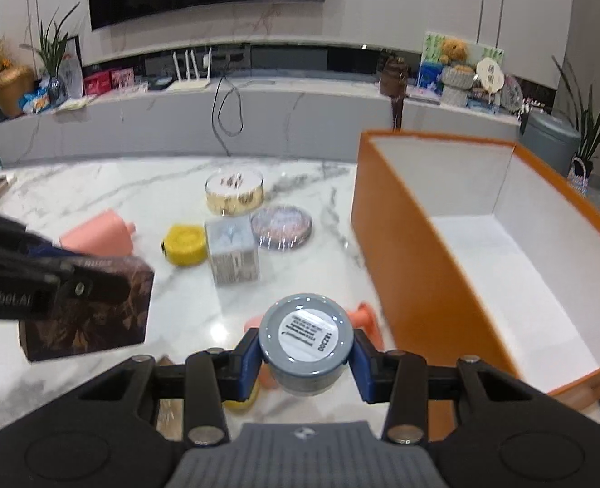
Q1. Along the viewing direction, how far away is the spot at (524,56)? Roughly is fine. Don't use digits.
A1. forty-six inches

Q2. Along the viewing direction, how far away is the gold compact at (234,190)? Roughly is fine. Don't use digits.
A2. sixteen inches

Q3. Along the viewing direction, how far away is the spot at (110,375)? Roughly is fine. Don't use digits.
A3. three inches

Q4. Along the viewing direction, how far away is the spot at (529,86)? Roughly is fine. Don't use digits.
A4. fifty inches

